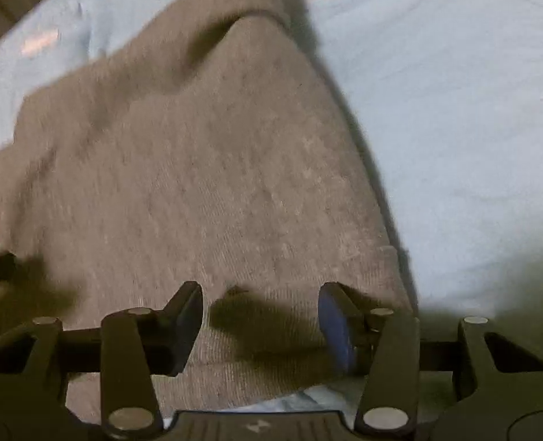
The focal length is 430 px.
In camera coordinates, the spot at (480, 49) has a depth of 20 centimetres.
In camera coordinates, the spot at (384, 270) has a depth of 15 centimetres.
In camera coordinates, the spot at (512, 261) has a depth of 16 centimetres.
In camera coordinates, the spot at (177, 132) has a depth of 22 centimetres.
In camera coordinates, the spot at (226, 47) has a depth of 21 centimetres.
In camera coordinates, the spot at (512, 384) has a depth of 6 centimetres.
